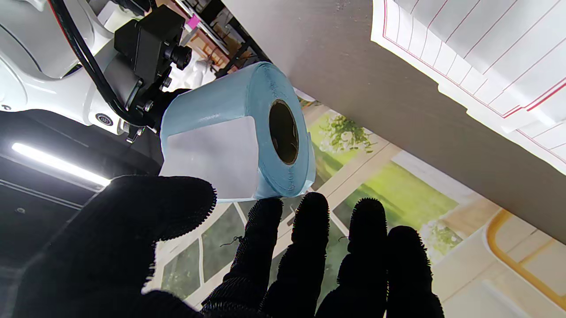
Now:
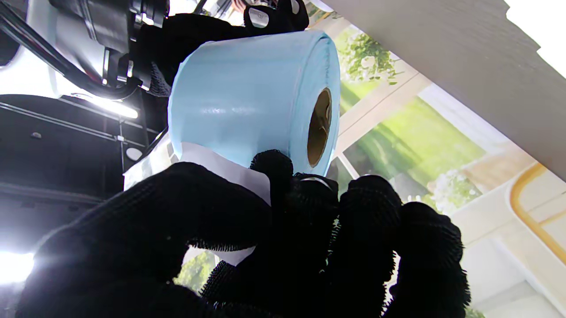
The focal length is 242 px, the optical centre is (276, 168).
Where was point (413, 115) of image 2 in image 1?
[390, 175]
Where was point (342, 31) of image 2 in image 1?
[323, 114]
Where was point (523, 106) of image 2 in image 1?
[472, 157]
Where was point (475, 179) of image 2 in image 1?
[453, 227]
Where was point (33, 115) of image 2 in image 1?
[23, 190]
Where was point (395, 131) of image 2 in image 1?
[376, 190]
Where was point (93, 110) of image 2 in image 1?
[85, 186]
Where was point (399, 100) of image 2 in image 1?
[376, 164]
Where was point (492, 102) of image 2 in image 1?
[450, 158]
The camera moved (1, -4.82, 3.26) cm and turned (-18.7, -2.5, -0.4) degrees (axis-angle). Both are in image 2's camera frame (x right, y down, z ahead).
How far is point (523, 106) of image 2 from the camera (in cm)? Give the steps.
In image 1: (472, 157)
Lens distortion: small
With the camera's turn undone = (472, 157) rotated by (18.7, 2.5, 0.4) degrees = (506, 73)
Disparity in y = 73 - 106 = -33 px
Pixels from centre = 73 - 168 = -95 px
Depth = (focal length * move down - pixels from centre * move ahead) / disparity = (242 * (-4.82) - (-95) * 3.26) / (-33) = (-1166.44 - (-309.7)) / (-33) = -856.74 / (-33) = 26.0 cm
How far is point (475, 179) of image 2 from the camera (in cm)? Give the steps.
In image 1: (453, 227)
Lens distortion: small
With the camera's turn undone = (453, 227) rotated by (18.7, 2.5, 0.4) degrees = (465, 149)
Disparity in y = 149 - 179 = -30 px
Pixels from centre = 149 - 168 = -19 px
Depth = (focal length * move down - pixels from centre * move ahead) / disparity = (242 * (-4.82) - (-19) * 3.26) / (-30) = (-1166.44 - (-61.94)) / (-30) = -1104.5 / (-30) = 36.8 cm
